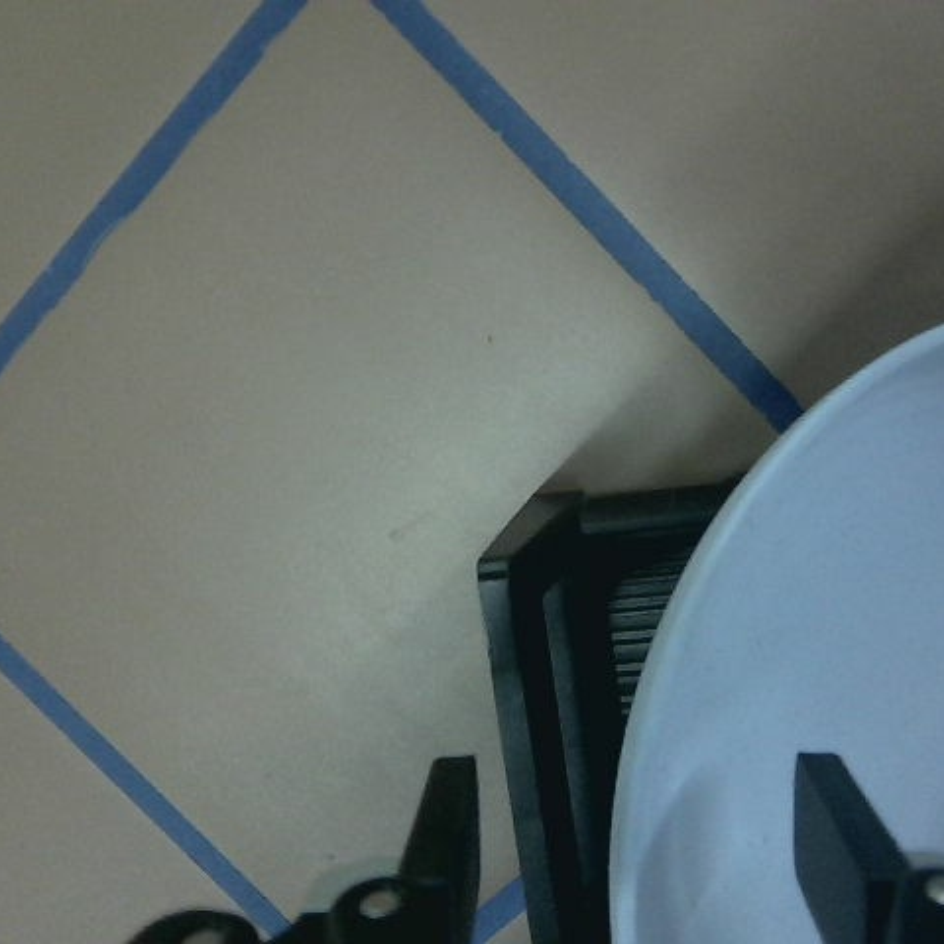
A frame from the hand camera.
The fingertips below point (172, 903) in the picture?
no
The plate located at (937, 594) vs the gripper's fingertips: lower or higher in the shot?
higher
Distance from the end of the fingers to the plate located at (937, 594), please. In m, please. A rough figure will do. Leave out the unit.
0.10
